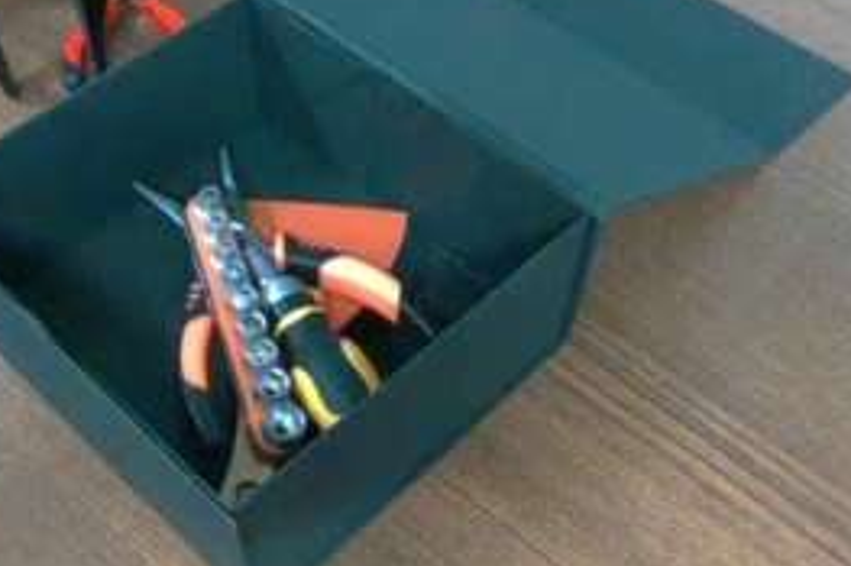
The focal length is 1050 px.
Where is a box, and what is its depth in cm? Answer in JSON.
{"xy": [499, 98], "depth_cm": 45.1}
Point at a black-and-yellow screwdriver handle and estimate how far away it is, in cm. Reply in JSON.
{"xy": [334, 370], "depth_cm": 40.2}
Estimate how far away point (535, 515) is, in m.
0.41
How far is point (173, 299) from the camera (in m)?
0.47
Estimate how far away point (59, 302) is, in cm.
47.3
